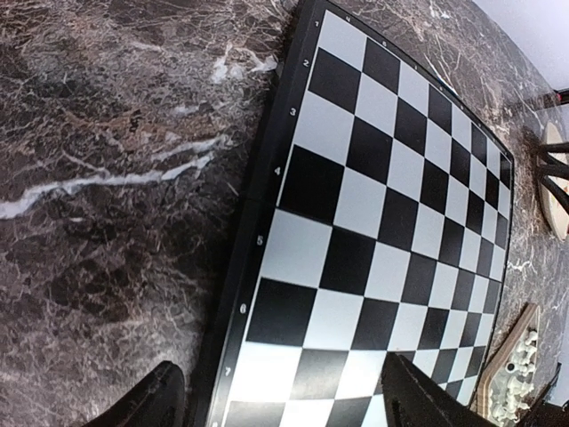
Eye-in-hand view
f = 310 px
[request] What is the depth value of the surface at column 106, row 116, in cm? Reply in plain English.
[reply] Along the camera's viewing axis, the surface at column 106, row 116 is 12.3 centimeters out.
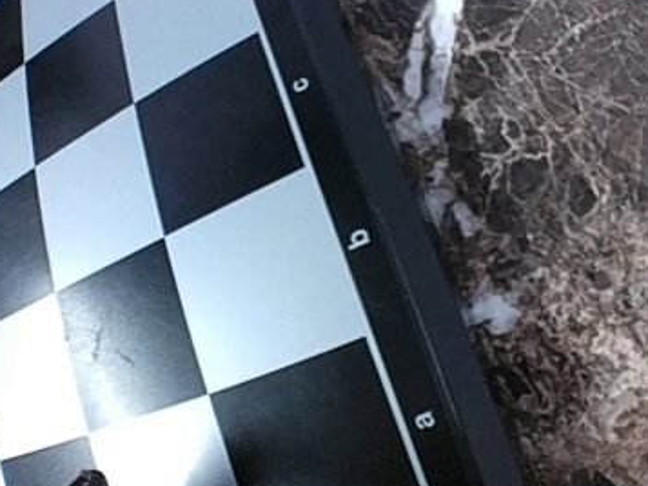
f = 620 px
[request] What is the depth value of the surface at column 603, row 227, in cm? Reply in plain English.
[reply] Along the camera's viewing axis, the surface at column 603, row 227 is 10.5 centimeters out.
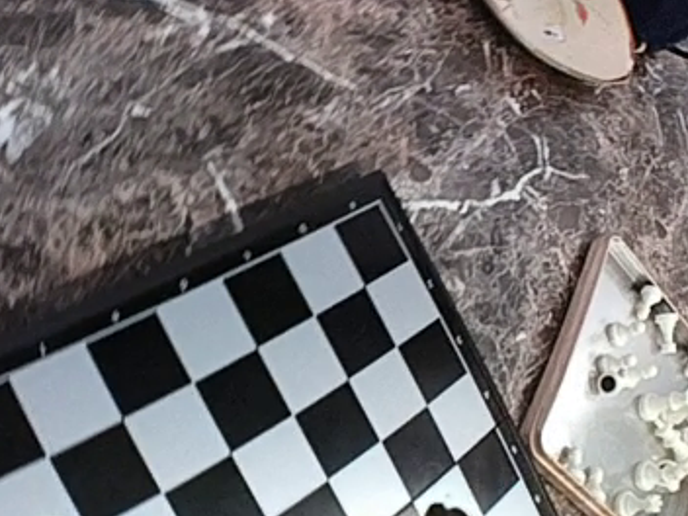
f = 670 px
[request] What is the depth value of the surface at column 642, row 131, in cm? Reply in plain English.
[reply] Along the camera's viewing axis, the surface at column 642, row 131 is 52.9 centimeters out.
